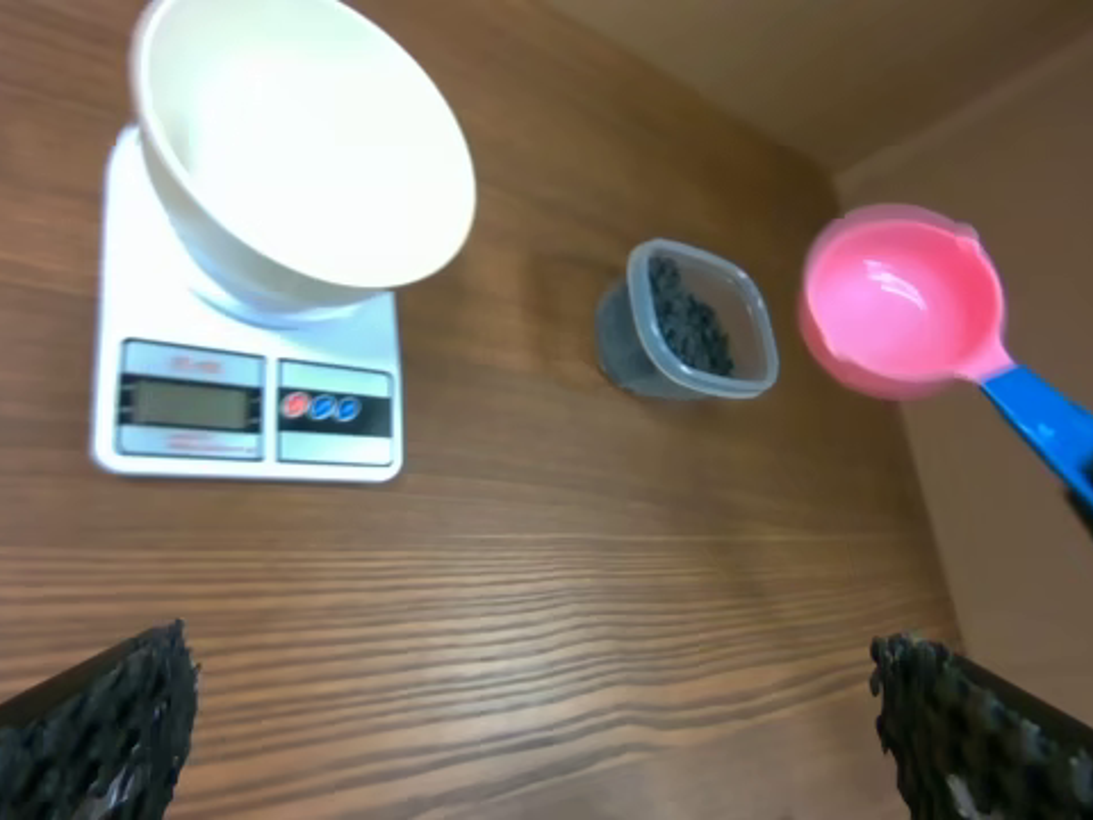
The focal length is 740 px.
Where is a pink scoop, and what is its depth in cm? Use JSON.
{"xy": [900, 292], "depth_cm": 30.2}
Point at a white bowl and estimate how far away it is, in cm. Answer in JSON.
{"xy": [308, 158], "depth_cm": 41.3}
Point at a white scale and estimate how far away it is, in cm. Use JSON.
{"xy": [242, 395], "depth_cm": 36.8}
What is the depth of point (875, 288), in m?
0.303
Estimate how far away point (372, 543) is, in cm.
41.0
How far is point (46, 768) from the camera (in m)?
0.069
